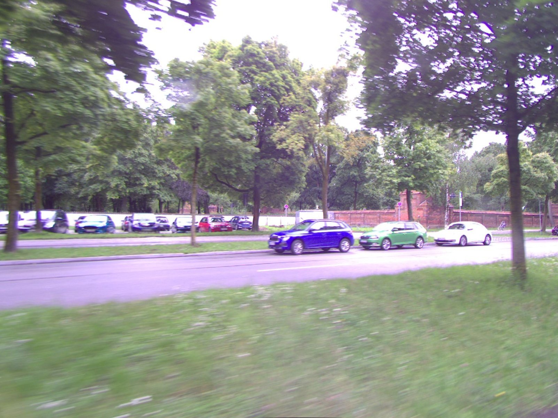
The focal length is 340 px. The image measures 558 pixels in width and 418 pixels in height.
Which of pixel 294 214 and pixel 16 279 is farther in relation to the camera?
pixel 294 214

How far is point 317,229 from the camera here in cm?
1546

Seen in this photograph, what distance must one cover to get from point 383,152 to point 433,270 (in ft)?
51.3

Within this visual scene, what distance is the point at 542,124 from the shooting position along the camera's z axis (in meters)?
7.61

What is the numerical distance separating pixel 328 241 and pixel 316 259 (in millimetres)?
4170

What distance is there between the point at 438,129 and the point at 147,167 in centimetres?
4246

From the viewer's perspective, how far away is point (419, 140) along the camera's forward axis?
827 inches

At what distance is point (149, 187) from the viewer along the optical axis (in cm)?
4605

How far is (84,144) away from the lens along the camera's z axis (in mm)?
20875

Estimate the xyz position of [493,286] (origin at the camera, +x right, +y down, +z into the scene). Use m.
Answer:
(3.78, 1.31, 5.79)

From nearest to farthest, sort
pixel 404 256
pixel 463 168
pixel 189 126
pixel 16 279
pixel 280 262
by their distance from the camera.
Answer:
1. pixel 16 279
2. pixel 280 262
3. pixel 404 256
4. pixel 189 126
5. pixel 463 168

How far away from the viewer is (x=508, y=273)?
20.3 ft

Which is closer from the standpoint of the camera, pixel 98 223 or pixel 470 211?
pixel 98 223

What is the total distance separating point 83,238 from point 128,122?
6.86 metres

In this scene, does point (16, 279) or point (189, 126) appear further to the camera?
point (189, 126)

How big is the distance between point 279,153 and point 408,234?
13587mm

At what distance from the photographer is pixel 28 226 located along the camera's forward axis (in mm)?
21448

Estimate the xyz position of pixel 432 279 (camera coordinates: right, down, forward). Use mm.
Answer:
(3033, 1344, 6556)

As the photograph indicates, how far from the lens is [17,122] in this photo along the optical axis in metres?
14.3

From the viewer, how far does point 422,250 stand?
1463 centimetres

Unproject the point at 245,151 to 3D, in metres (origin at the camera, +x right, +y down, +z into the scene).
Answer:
(-1.55, -2.58, 16.33)

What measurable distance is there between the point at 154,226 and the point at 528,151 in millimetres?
31820

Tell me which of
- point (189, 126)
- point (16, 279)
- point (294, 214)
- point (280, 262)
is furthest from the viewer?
point (294, 214)
